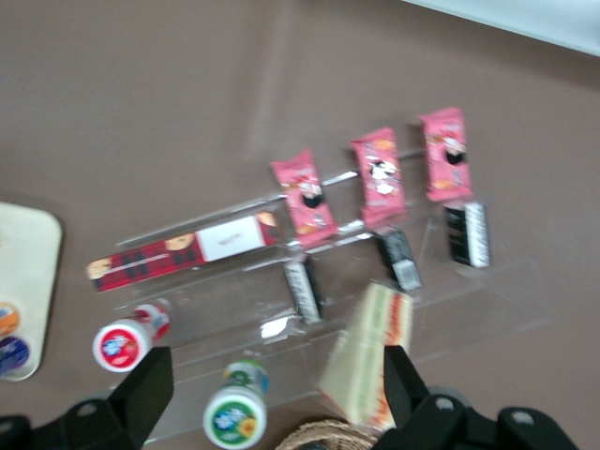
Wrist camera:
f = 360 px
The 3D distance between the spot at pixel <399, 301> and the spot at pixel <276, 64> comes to 0.387 metres.
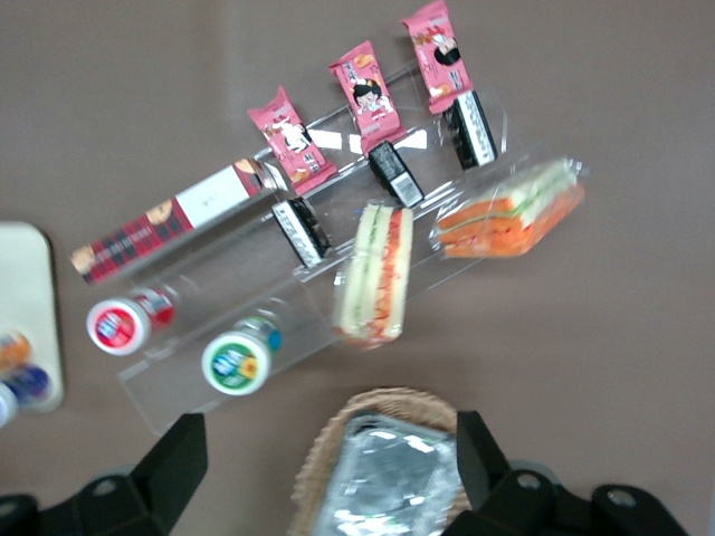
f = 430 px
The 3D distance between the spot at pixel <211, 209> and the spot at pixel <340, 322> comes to 0.225 metres.
